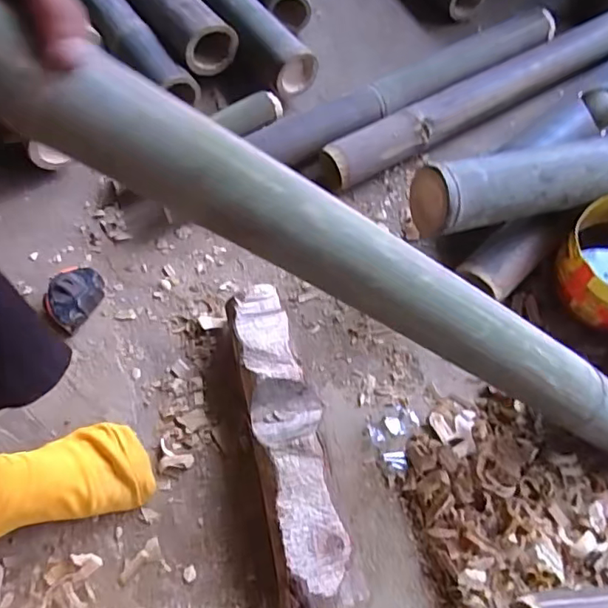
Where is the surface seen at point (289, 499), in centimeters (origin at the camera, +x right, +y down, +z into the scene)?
(-1.4, 17.0, 49.4)

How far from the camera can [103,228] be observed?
685 mm

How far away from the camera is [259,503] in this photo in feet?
1.801

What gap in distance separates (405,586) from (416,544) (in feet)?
0.119

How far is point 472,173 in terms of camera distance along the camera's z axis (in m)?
0.512

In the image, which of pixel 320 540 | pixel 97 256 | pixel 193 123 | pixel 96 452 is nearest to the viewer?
pixel 193 123

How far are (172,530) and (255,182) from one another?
371 millimetres

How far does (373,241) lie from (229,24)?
0.515 meters

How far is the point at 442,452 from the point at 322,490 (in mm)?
125

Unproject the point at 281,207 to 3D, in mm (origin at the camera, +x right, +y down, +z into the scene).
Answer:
(-14, -63, 339)

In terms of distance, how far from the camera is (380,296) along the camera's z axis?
15.09 inches

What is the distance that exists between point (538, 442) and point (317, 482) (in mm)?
237

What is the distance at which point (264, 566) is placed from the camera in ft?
1.719

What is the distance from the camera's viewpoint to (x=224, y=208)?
0.326 meters

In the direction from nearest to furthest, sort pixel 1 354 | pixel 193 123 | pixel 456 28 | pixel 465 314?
pixel 193 123
pixel 1 354
pixel 465 314
pixel 456 28

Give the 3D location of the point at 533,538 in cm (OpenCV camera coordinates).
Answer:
(20.9, 21.2, 52.3)

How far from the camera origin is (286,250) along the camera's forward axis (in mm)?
355

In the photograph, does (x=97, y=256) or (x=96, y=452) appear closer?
(x=96, y=452)

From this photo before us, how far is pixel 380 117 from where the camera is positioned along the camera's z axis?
69.0 centimetres

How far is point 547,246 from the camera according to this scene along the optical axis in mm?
608

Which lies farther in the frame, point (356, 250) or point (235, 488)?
point (235, 488)

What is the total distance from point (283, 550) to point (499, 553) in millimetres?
197

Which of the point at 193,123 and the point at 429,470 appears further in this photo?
the point at 429,470
